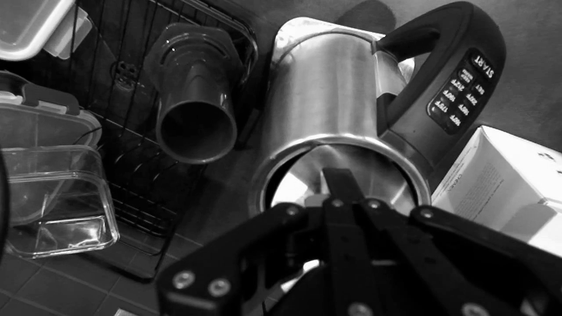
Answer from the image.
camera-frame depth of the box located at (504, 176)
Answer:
34.2 cm
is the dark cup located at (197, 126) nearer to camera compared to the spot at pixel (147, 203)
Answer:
yes
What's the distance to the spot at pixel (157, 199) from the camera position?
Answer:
50.2 cm
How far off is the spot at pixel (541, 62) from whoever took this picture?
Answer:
36.4 cm
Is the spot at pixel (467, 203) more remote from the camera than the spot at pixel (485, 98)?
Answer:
yes
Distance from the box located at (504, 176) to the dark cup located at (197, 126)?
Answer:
32.0 cm
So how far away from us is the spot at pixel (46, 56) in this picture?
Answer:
40.3 cm
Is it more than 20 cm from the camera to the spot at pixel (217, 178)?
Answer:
yes
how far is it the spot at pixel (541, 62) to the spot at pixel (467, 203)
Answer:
18.0 cm
